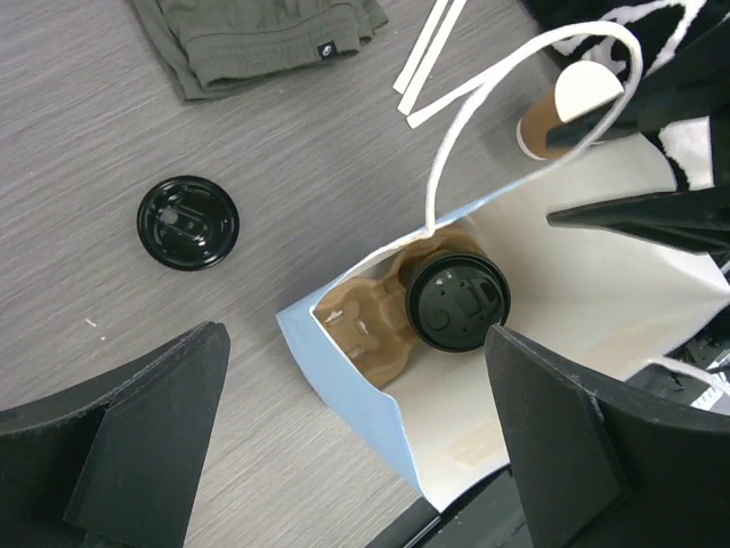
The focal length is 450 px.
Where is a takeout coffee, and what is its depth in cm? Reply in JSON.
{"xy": [459, 299], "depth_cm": 38.6}
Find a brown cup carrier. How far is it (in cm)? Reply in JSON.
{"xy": [363, 331], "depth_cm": 46.5}
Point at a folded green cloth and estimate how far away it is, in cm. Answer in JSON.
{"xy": [264, 34], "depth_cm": 43.8}
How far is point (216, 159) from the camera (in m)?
0.447
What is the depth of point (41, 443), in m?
0.062
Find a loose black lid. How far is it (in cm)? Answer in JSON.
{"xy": [188, 223], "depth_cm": 42.7}
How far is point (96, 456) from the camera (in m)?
0.075
